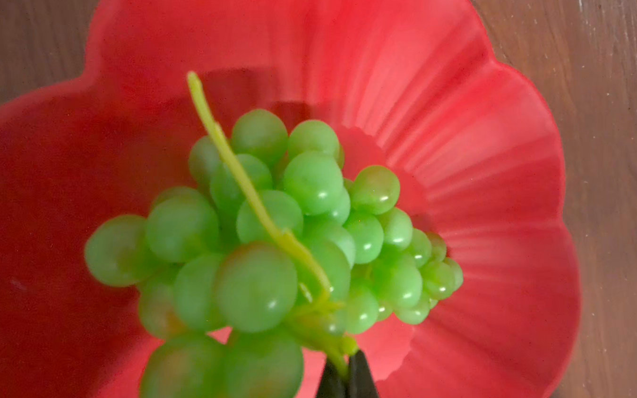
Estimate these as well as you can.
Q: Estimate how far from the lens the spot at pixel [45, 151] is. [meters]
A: Roughly 0.088m.
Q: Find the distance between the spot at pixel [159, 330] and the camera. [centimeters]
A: Depth: 10.2cm.
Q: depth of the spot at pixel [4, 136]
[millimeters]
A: Roughly 80mm from the viewpoint.
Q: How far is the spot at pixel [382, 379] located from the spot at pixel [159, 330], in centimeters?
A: Roughly 12.6cm in a straight line.
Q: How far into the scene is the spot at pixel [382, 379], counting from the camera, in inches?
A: About 7.1in.
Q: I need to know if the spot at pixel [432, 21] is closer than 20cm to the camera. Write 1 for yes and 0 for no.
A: 1
